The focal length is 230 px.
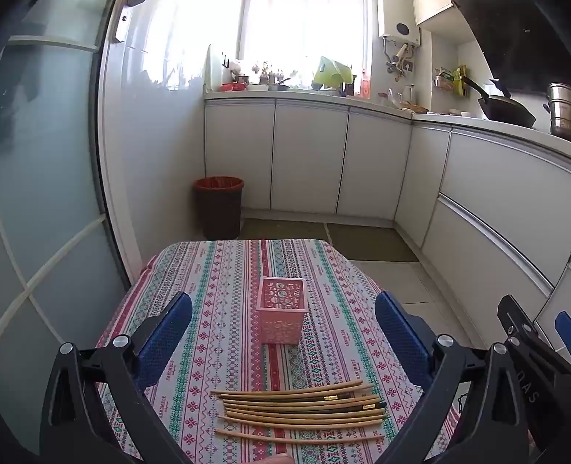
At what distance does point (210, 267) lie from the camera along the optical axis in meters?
0.55

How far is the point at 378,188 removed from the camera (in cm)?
127.6

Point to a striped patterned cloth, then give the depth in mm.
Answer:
[226,292], 476 mm

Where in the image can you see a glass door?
(46, 175)

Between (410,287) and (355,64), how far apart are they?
1699 mm

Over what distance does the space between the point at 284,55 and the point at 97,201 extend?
1.77 m

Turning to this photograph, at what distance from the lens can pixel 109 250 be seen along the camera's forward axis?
398 mm

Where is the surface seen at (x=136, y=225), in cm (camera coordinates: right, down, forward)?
(-49.6, -2.1, 63.8)

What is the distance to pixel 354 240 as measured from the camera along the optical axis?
1263 mm

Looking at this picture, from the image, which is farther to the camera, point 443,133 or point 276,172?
point 276,172

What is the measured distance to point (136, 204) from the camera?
2.061 ft

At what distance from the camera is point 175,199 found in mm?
919

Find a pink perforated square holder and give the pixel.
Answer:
(282, 309)

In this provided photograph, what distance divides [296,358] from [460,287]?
2.502 feet

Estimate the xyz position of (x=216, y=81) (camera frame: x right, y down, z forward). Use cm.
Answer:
(-41.6, -90.5, 110.0)

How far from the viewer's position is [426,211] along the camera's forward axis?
99.5 centimetres

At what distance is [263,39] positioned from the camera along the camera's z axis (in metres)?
1.34

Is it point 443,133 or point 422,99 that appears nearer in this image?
point 443,133

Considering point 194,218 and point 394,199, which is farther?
point 394,199

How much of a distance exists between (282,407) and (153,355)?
285 millimetres

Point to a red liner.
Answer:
[218,184]
